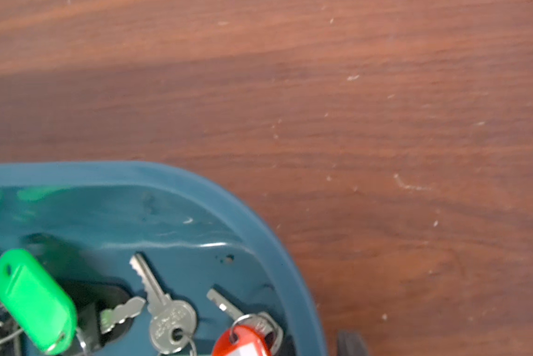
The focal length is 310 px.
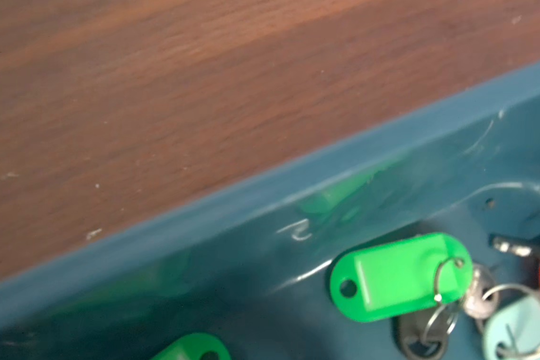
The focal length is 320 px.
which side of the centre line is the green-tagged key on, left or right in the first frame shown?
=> left
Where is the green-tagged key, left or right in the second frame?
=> right
